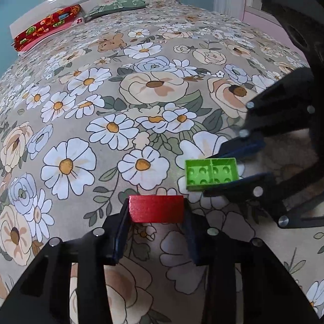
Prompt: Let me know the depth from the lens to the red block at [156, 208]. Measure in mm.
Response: It's 104mm away.

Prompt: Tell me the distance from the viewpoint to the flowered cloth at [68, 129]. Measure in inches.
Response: It's 6.1in away.

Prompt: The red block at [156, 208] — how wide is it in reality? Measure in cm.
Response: About 2.0cm.

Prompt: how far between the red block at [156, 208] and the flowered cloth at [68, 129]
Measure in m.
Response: It comes to 0.136m.

